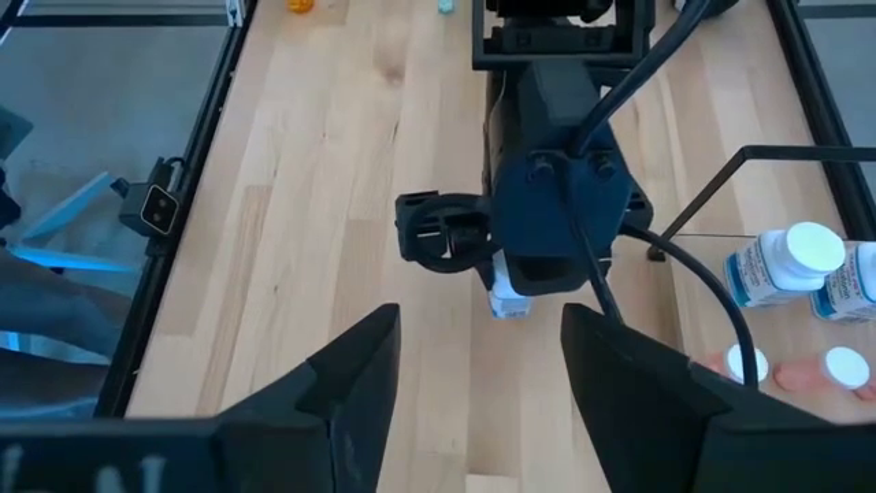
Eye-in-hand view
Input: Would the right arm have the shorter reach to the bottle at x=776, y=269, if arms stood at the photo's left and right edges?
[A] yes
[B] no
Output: A
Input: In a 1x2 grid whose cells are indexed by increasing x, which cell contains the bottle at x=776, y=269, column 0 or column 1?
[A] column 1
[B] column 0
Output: A
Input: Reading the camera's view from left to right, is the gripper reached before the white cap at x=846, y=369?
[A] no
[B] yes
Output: B
